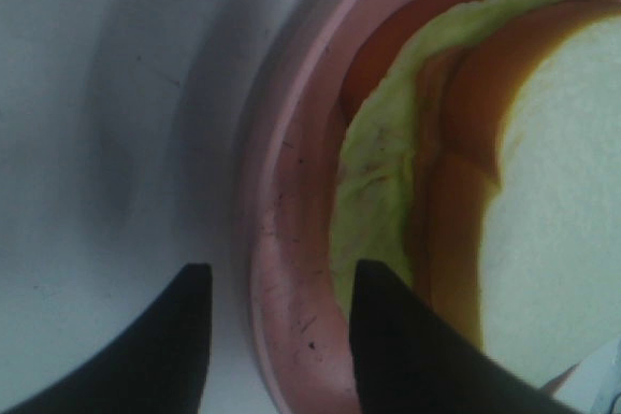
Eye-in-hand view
The end effector reaches the sandwich near (542, 194) with its fingertips after moving 78 mm to the right, 6 mm up and 43 mm forward.
Before approaching the round pink plate near (283, 194), the arm must first move 1 mm to the right and 4 mm up.
Along the tool axis, the round pink plate near (283, 194) sits beyond the tool tip by 49 mm.
